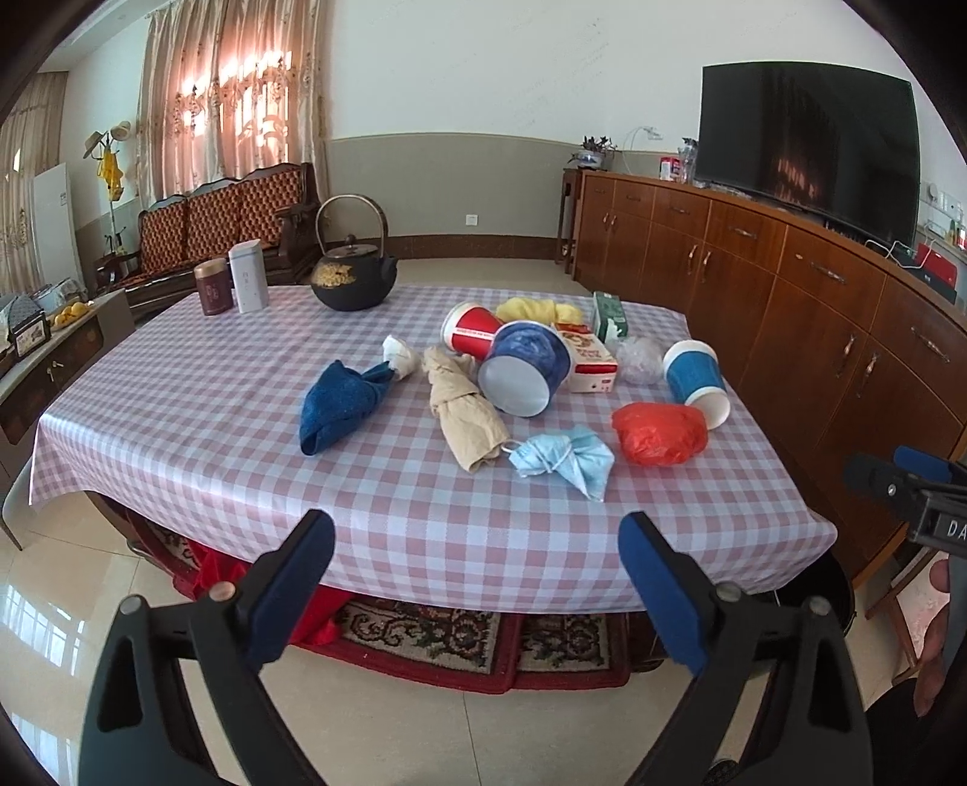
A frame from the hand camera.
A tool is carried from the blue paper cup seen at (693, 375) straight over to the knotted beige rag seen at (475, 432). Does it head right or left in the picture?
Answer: left
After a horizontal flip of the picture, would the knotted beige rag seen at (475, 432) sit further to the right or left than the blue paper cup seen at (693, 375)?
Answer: right
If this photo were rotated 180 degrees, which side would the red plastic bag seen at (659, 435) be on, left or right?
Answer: left
